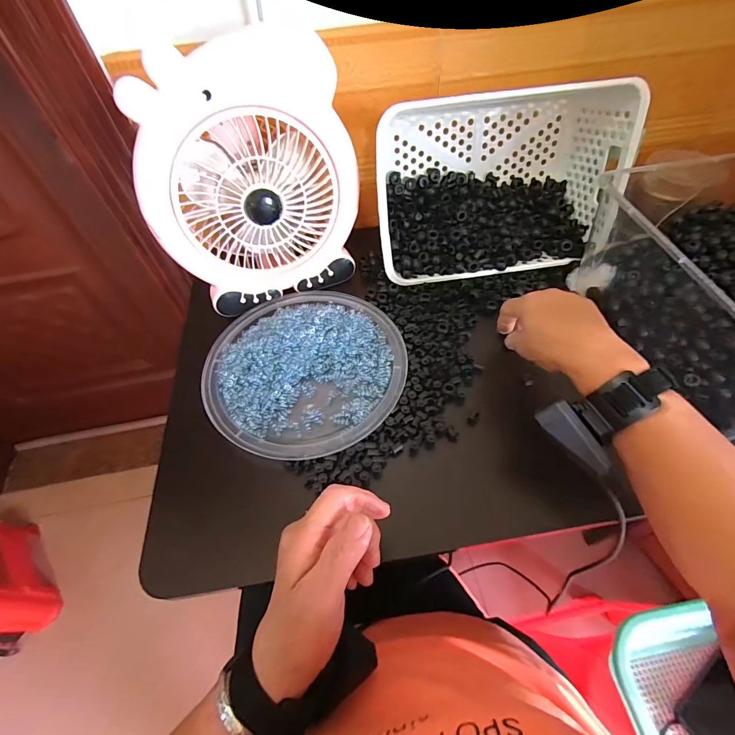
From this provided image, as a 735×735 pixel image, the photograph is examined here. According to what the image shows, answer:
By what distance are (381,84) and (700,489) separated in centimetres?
53.5

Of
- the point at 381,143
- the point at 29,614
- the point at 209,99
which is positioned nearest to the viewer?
the point at 209,99

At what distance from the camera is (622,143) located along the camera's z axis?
45.7cm

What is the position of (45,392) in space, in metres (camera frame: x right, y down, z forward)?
(-1.070, 0.083, 1.249)

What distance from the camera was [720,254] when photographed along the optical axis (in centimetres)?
43.2

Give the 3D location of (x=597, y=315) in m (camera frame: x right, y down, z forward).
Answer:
(0.211, -0.047, 0.345)

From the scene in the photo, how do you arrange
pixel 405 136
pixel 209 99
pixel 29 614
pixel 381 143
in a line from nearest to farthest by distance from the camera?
1. pixel 209 99
2. pixel 381 143
3. pixel 405 136
4. pixel 29 614

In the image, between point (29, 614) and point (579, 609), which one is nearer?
point (579, 609)

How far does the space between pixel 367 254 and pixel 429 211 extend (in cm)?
10.8

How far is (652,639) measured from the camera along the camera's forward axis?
1.665 ft

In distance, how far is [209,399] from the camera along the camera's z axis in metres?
0.427

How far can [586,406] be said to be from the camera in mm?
325

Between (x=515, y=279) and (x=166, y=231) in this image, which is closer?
(x=166, y=231)

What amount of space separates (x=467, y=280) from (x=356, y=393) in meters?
0.234

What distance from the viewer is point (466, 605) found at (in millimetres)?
495

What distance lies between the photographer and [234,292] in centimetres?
49.2

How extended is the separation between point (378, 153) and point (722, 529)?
0.449 metres

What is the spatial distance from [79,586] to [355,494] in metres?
1.429

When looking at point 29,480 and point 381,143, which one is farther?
point 29,480

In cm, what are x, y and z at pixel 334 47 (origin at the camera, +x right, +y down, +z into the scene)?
(-3.7, -36.0, 42.3)

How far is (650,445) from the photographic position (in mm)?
302

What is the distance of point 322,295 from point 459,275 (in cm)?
19.3

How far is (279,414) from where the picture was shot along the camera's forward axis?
0.421 m
